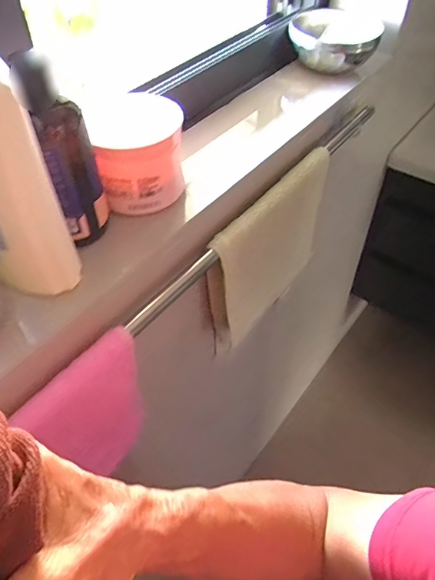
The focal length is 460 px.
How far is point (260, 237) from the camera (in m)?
0.59
